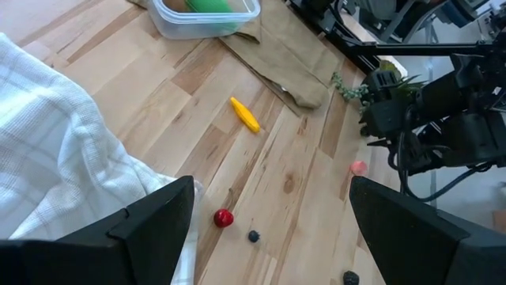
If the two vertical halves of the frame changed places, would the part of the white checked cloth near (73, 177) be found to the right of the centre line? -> Yes
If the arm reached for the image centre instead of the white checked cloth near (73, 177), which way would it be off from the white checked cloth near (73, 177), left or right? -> Right
